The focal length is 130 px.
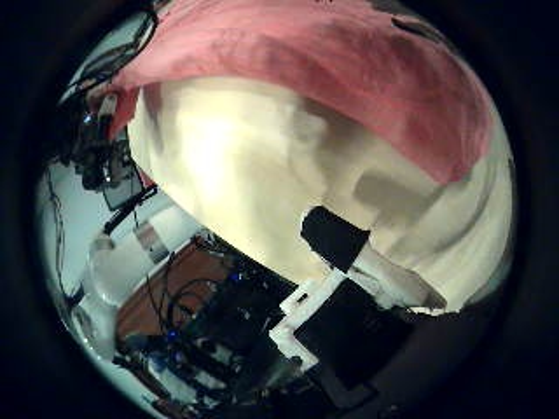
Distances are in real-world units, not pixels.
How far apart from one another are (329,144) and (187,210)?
27.7 cm

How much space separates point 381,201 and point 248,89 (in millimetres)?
134

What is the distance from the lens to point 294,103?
76 mm

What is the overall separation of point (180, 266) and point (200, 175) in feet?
5.078

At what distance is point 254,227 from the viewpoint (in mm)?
163

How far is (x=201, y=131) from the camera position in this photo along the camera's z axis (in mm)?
124

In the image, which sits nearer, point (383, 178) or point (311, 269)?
point (383, 178)

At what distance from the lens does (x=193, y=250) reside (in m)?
1.340

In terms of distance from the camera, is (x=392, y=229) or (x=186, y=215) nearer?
(x=392, y=229)

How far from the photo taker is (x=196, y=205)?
0.209 metres

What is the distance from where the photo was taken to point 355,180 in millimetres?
84

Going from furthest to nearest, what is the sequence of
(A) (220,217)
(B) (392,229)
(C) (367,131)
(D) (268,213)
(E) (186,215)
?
(E) (186,215) > (A) (220,217) > (D) (268,213) > (B) (392,229) > (C) (367,131)

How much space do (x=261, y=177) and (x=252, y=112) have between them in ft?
0.186

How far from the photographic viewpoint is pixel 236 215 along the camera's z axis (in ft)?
0.552

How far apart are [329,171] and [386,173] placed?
4.1cm

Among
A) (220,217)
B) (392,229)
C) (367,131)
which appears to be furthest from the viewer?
(220,217)

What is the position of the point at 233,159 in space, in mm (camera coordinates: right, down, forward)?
(-42, -47, 125)

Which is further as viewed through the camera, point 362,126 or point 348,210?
point 348,210

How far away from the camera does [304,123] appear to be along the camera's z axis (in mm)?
81

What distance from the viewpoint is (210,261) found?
4.449 ft

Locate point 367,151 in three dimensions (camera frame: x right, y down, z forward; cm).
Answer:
(6.0, -3.6, 7.1)

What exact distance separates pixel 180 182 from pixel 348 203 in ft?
0.826

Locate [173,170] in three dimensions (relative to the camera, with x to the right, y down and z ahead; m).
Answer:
(-0.182, -0.065, 0.195)
